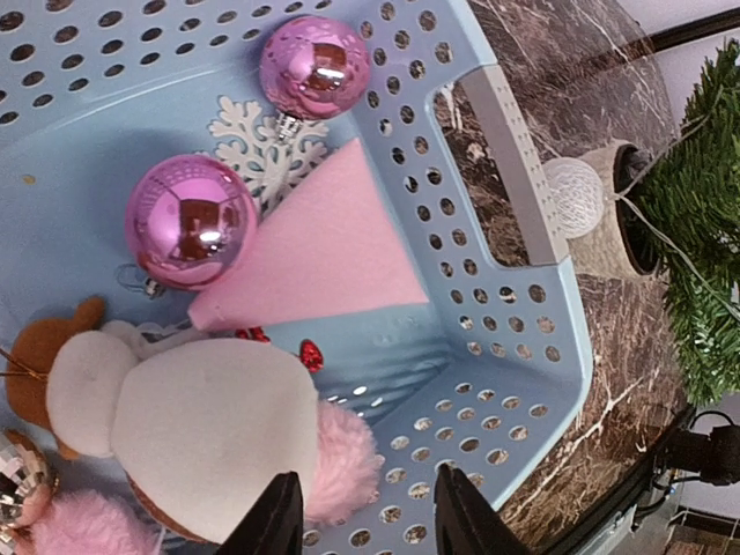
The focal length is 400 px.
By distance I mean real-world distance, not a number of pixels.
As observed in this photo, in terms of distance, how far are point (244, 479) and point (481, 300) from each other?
0.421 feet

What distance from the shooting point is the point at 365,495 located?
141 mm

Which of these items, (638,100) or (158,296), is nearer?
(158,296)

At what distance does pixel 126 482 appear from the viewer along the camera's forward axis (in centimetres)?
12.7

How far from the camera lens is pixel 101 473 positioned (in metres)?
0.123

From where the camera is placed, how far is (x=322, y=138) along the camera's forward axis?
181 millimetres

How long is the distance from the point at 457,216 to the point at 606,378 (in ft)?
0.927

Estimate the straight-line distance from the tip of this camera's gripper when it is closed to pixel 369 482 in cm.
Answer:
5.7

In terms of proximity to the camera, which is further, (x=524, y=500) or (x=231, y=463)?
(x=524, y=500)

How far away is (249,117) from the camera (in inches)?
6.41

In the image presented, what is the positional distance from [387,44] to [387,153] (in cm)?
5.1

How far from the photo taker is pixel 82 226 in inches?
5.03

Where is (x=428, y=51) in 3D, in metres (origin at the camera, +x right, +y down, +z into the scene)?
(0.027, -0.089, 0.137)

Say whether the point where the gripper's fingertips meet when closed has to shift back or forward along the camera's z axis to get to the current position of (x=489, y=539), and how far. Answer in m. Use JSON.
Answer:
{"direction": "back", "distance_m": 0.033}

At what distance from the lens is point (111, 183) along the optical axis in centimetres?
13.5

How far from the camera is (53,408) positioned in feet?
0.348

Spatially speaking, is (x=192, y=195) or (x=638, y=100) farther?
(x=638, y=100)

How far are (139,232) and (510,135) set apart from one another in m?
0.132

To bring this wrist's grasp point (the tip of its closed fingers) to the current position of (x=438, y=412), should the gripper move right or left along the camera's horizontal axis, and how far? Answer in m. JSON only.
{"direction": "right", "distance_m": 0.035}

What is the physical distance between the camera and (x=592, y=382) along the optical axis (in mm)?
312

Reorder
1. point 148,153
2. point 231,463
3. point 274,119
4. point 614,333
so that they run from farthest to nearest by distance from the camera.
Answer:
point 614,333, point 274,119, point 148,153, point 231,463

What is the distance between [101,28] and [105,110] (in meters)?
0.051

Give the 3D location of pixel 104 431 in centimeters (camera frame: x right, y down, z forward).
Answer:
(-9.1, 5.4, 11.3)

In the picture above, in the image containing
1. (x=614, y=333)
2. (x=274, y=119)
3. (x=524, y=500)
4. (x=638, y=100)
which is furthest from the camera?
(x=638, y=100)

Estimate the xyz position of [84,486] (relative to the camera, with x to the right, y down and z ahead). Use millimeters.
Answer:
(-110, 83, 117)

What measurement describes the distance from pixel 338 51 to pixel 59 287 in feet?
0.474

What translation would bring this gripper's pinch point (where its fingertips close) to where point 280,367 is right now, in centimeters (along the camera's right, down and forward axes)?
(-2.9, -2.4, 3.8)
